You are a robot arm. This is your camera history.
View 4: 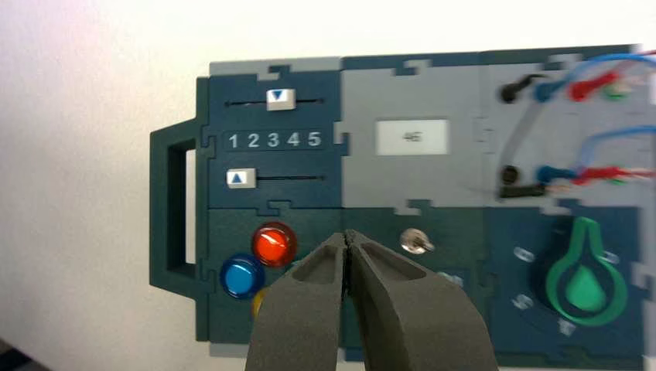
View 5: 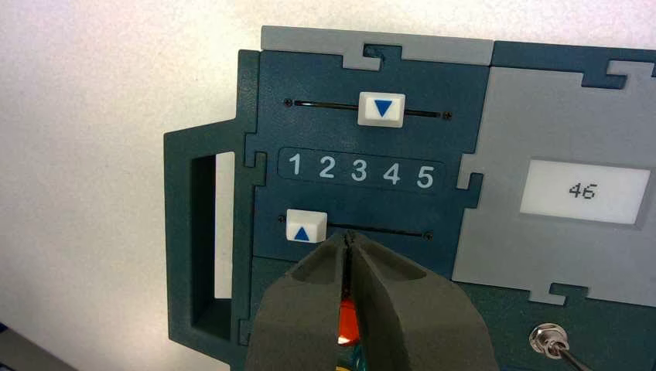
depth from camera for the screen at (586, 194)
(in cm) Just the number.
14
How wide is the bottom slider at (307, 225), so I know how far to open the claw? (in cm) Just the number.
2
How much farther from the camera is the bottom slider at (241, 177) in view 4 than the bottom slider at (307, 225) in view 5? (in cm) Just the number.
8
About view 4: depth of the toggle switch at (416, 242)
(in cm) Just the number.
23
